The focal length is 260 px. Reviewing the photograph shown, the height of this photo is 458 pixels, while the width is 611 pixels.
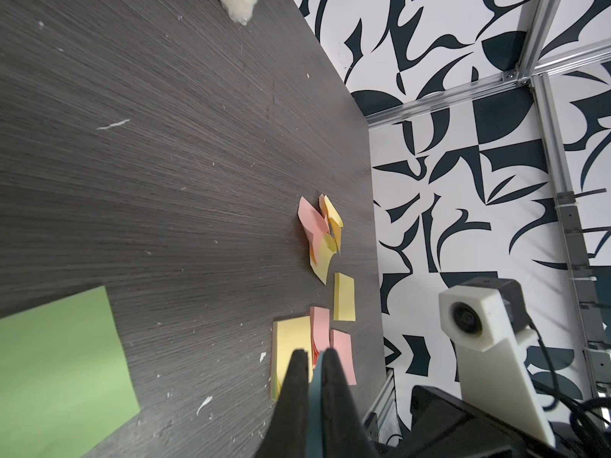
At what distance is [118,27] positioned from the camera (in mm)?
180

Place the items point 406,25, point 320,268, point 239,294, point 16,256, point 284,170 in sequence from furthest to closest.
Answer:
point 406,25 → point 320,268 → point 284,170 → point 239,294 → point 16,256

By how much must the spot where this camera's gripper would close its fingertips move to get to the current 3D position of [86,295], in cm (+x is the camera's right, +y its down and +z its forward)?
(-12.8, -1.2, 5.4)

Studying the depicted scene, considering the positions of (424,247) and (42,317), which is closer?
(42,317)

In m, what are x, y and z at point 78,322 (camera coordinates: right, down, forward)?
(-0.127, 0.049, 0.147)

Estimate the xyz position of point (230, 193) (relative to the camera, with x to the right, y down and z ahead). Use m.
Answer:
(-0.076, -0.035, 0.261)

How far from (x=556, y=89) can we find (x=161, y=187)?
0.922 meters

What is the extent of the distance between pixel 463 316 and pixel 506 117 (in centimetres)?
77.4

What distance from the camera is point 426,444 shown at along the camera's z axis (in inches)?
5.69

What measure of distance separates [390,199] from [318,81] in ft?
1.493

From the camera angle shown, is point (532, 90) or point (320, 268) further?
point (532, 90)

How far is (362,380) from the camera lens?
543mm

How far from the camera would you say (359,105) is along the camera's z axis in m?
0.777

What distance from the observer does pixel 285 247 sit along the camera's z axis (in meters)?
0.340

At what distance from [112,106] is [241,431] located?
27.6cm

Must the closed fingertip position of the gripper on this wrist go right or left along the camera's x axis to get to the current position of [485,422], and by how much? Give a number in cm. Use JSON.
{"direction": "right", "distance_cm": 10.4}

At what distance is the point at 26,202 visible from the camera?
0.135m

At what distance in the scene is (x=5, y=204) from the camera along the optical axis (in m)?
0.129

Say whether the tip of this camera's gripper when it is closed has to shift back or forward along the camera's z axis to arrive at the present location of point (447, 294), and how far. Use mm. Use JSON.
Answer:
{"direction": "forward", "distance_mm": 74}

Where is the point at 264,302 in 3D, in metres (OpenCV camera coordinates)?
(-0.046, 0.078, 0.294)

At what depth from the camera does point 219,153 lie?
9.94 inches

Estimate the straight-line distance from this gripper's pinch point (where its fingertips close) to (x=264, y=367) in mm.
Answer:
213

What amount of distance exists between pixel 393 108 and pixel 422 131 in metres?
0.114

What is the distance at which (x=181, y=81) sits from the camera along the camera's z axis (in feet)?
0.726

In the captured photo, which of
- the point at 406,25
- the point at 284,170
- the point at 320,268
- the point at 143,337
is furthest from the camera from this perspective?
the point at 406,25

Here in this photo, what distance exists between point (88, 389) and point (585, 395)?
0.885 m

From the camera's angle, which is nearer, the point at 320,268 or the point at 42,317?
the point at 42,317
